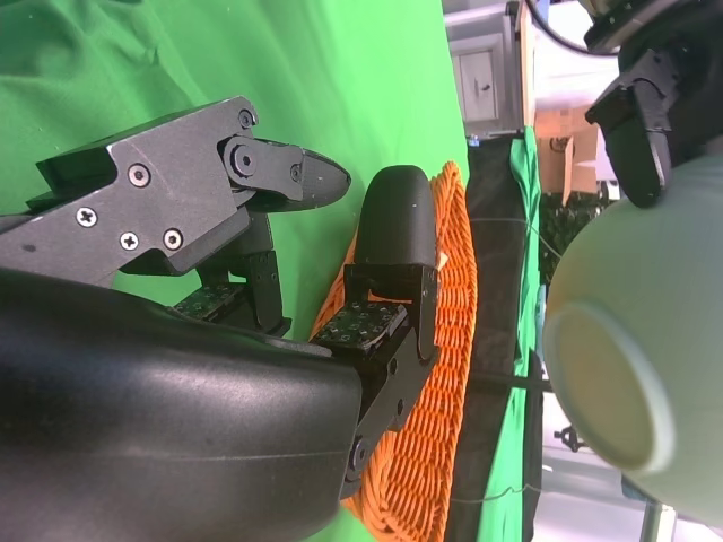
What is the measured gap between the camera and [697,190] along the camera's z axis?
0.685 feet

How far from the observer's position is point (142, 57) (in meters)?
0.183

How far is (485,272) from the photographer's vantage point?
1.034 meters

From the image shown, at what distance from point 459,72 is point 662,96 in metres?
1.983

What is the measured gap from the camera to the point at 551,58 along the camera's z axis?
6.903 feet

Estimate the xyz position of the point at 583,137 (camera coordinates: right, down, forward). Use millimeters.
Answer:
(1061, -653, 2141)

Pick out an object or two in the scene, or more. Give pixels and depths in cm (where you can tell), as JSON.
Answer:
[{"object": "basket", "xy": [436, 374]}, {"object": "bowl", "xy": [632, 349], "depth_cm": 20.6}]

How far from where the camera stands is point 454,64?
1999 mm

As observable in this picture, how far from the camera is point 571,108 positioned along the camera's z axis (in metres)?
2.182

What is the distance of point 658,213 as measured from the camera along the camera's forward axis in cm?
21.7

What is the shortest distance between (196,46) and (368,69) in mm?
225

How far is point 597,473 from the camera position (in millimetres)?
1385

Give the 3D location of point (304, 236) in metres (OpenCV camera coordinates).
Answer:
(-0.044, -0.023, 0.306)

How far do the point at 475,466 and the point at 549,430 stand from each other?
71.5 centimetres

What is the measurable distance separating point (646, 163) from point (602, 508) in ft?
5.346

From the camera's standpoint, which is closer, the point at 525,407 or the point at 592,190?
the point at 525,407

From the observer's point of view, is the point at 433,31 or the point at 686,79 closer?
the point at 686,79

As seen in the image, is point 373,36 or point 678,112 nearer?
point 678,112
